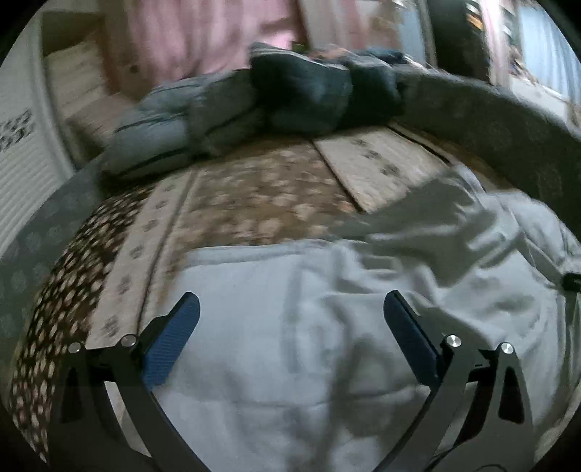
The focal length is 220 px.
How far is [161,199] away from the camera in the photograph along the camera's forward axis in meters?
0.618

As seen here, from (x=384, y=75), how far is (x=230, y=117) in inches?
23.87

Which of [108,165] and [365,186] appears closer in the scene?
[365,186]

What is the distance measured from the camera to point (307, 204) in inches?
16.54

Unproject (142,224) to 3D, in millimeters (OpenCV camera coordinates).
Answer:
(-412, -21, 526)

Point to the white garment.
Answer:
(291,345)

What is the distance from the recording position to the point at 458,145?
0.456 meters

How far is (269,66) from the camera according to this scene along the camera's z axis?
24.64 inches

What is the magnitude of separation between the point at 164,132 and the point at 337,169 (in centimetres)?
72.8

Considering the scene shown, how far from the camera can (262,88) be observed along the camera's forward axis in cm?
69.1

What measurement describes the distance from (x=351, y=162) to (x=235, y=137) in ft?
1.602

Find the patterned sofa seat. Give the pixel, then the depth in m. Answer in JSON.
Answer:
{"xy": [261, 196], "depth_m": 0.478}

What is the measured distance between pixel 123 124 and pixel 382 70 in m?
1.139

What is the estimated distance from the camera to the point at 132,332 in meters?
0.273

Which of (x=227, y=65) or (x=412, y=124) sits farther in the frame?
(x=227, y=65)

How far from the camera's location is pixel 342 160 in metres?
0.549

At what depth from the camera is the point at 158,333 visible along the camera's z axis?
0.074m

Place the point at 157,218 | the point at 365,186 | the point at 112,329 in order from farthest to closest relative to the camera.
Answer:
the point at 157,218 → the point at 365,186 → the point at 112,329

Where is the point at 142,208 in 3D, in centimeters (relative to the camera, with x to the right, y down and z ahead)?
(-47.8, -7.7, 60.7)
